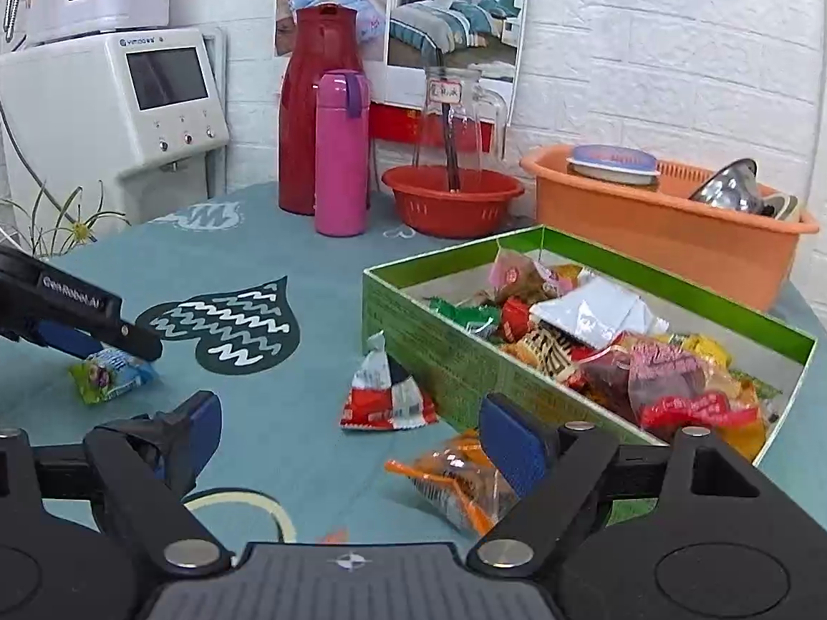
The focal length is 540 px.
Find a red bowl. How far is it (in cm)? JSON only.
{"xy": [450, 197], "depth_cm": 58.3}
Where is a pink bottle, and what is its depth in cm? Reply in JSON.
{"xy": [341, 155], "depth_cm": 59.6}
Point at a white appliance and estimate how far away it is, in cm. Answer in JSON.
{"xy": [112, 110], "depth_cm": 70.3}
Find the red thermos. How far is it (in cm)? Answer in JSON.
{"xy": [298, 119], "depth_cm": 68.1}
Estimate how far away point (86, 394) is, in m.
0.31
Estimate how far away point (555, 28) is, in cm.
61.7
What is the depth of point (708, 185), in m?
0.40
